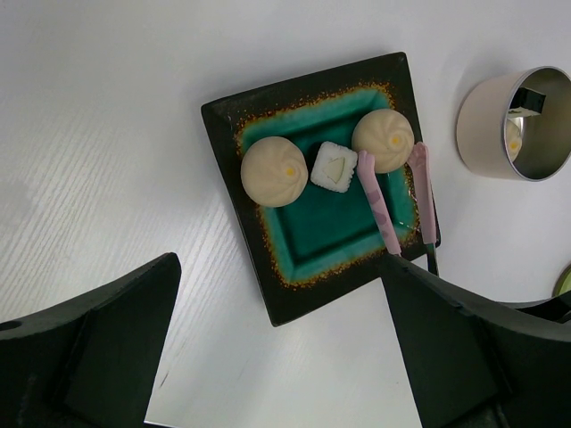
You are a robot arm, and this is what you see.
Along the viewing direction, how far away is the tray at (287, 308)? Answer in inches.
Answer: 12.8 inches
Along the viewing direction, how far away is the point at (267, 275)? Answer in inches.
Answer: 12.3 inches
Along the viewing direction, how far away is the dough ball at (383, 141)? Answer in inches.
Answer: 12.3 inches
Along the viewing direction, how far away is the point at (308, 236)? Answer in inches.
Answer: 13.2 inches
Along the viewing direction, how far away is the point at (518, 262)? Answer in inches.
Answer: 18.5 inches
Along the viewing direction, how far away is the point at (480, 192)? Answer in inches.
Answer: 16.6 inches
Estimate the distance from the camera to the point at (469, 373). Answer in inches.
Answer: 3.2 inches
